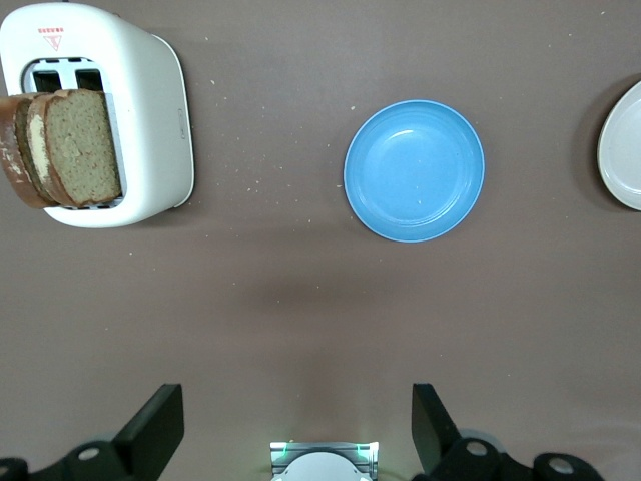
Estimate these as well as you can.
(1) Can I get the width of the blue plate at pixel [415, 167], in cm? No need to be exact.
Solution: 20
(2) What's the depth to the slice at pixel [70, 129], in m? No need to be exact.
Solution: 0.35
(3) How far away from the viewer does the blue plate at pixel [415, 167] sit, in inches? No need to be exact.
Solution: 22
